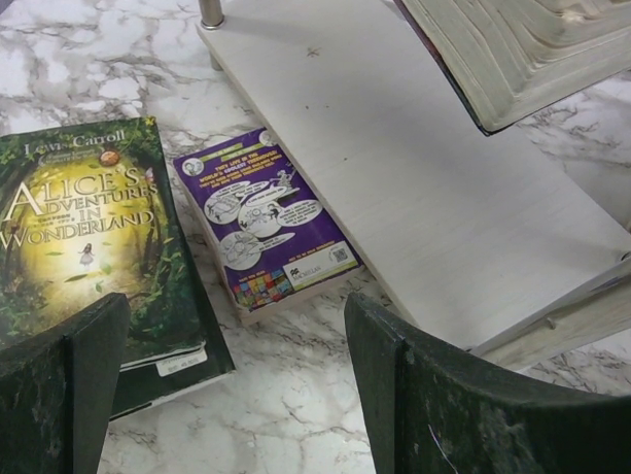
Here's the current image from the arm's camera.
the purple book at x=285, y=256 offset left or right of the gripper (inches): 1.6 to the right
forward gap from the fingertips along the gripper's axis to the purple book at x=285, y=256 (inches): 7.5
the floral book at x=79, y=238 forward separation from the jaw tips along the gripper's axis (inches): 5.5
